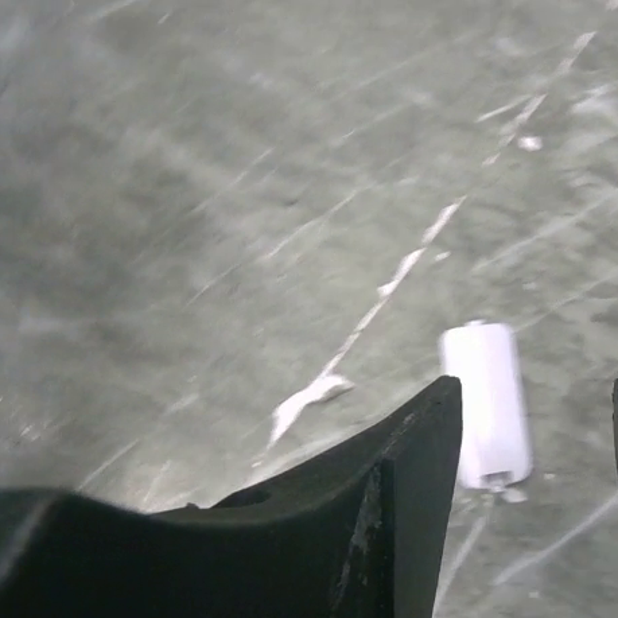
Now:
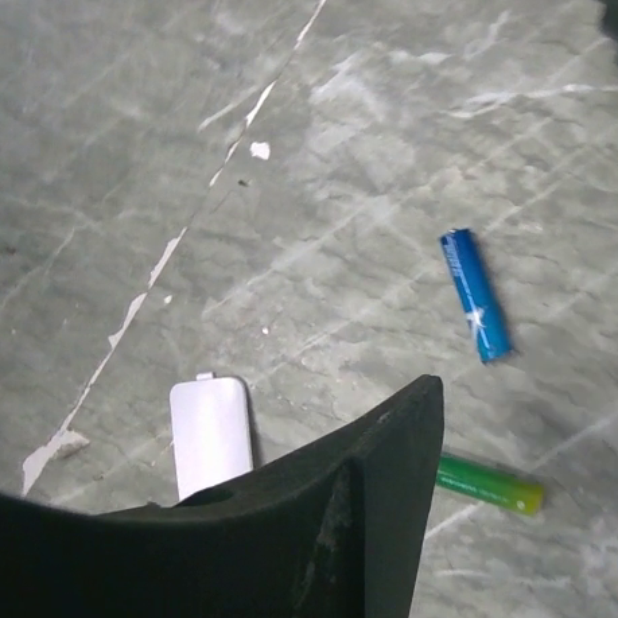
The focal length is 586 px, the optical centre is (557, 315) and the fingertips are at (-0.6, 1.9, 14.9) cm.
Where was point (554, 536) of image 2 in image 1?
out of view
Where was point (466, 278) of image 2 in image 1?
out of view
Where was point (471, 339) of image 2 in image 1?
out of view
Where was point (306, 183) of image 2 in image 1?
[566, 172]
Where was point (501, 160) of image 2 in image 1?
out of view
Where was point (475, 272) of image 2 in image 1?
out of view
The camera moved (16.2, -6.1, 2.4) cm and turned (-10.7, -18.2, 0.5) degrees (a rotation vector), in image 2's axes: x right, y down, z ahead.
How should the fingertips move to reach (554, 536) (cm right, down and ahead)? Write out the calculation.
In image 1: out of view, so can't triangulate
Depth ≈ 19.6 cm
Right of the camera = (x − centre x) × depth / focal length = (554 − 557) × 19.6 / 586 = -0.1 cm
Down from the camera = (y − centre y) × depth / focal length = (536 − 315) × 19.6 / 586 = 7.4 cm
From the fingertips = (right, down, depth) − fingertips = (-0.1, 7.4, 19.6) − (-0.6, 1.9, 14.9) = (0.5, 5.5, 4.7) cm
Would the fingertips close on that exact spot? no
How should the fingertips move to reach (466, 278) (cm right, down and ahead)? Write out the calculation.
In image 1: out of view, so can't triangulate
Depth ≈ 18.4 cm
Right of the camera = (x − centre x) × depth / focal length = (466 − 557) × 18.4 / 586 = -2.9 cm
Down from the camera = (y − centre y) × depth / focal length = (278 − 315) × 18.4 / 586 = -1.2 cm
From the fingertips = (right, down, depth) − fingertips = (-2.9, -1.2, 18.4) − (-0.6, 1.9, 14.9) = (-2.3, -3.1, 3.5) cm
Would the fingertips close on that exact spot? no
